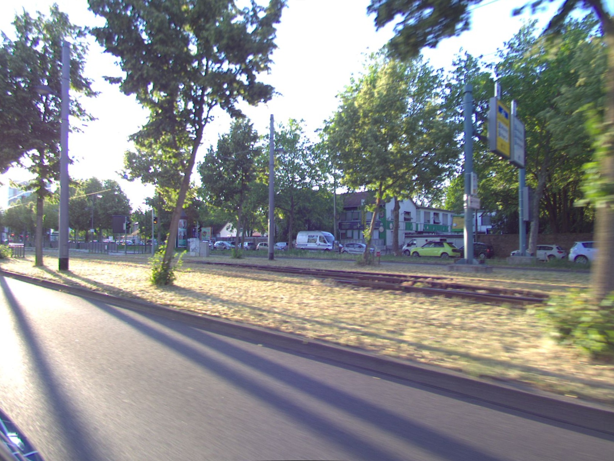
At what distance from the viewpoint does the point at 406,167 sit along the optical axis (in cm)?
1768

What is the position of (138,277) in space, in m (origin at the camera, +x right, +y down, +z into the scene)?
(-5.72, 1.57, 12.98)

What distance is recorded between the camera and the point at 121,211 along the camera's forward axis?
68.1 metres

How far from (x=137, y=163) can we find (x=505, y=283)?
27.1 metres

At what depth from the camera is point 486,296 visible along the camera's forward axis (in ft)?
28.3

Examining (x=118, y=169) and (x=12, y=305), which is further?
(x=118, y=169)

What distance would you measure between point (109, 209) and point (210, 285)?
62348mm

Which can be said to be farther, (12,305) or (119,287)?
(119,287)

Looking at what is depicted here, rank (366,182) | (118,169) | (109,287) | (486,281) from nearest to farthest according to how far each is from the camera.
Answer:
1. (109,287)
2. (486,281)
3. (366,182)
4. (118,169)

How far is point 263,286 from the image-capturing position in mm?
10530

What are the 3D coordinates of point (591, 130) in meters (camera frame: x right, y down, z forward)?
(8.93, -3.04, 12.12)

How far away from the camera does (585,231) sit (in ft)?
137

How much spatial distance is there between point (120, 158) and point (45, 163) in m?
16.4

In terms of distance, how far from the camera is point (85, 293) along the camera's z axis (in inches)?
376

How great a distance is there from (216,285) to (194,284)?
25.5 inches

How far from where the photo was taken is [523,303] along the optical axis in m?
8.04

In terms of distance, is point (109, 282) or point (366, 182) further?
point (366, 182)

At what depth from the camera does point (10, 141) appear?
1529cm

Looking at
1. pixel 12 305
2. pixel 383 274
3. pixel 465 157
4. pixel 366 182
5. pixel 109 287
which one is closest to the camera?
pixel 12 305

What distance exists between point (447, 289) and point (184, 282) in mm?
7654

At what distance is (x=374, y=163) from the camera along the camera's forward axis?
16794mm

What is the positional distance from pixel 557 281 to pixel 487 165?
19620 millimetres

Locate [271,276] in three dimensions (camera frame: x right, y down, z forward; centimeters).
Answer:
(-123, 156, 1339)
